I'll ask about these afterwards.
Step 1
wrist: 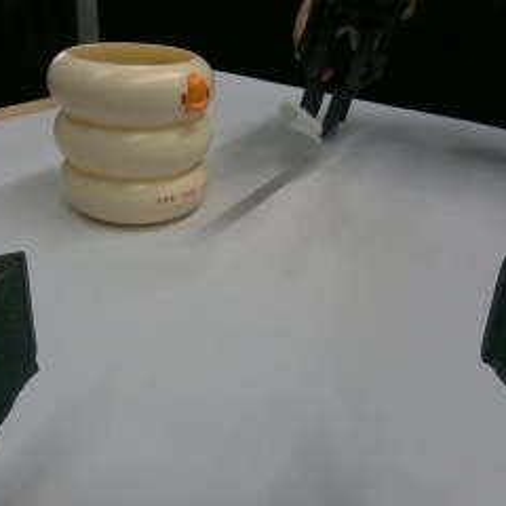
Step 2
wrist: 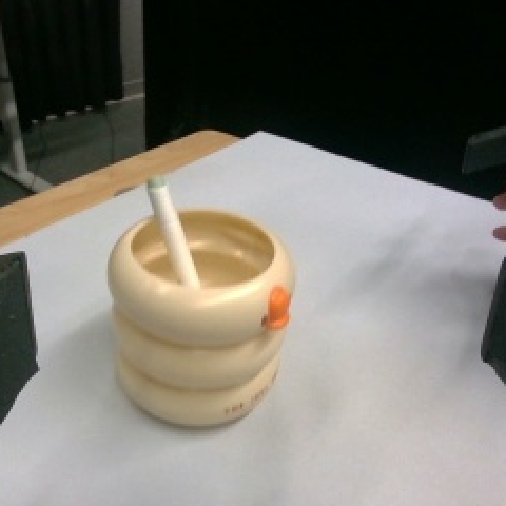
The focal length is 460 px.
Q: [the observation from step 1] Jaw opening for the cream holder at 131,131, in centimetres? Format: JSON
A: {"result_cm": 9.8}
